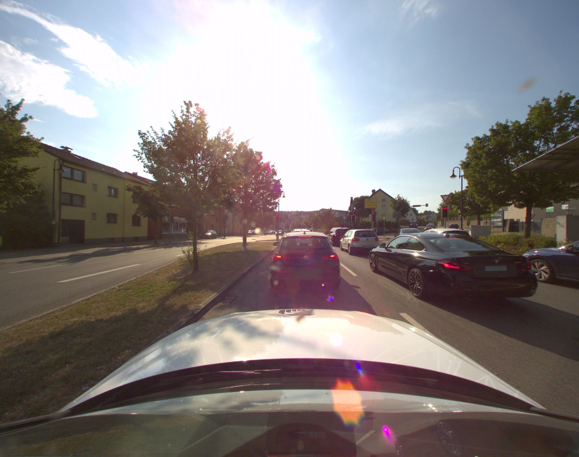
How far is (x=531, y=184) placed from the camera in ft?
41.8

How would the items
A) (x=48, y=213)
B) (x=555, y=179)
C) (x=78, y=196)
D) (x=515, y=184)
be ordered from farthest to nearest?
(x=78, y=196), (x=48, y=213), (x=515, y=184), (x=555, y=179)

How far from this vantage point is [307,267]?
4907 mm

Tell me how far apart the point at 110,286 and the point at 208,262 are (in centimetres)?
377

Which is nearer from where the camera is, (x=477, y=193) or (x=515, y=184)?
(x=477, y=193)

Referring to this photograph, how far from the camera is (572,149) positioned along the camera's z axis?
8.76 metres

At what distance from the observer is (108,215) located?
22670mm

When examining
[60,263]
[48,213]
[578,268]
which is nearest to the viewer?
[578,268]

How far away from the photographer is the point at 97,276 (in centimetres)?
723

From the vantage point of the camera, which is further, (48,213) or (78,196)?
(78,196)

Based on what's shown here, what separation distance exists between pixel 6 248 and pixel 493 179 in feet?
102

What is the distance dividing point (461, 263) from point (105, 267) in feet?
39.5

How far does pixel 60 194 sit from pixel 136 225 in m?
9.61

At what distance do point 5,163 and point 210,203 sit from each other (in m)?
13.5

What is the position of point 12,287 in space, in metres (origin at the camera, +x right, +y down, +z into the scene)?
(-7.82, 1.66, 6.03)

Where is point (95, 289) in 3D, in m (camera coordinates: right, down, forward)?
(-5.15, 1.59, 5.62)

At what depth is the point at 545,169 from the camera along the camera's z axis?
10.1 m

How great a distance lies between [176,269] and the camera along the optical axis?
7.77 m

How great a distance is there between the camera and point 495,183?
39.7 feet

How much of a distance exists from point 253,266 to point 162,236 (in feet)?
96.3

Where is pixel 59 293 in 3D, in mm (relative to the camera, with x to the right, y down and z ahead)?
(-5697, 1595, 5266)

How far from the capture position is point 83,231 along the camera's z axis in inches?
776
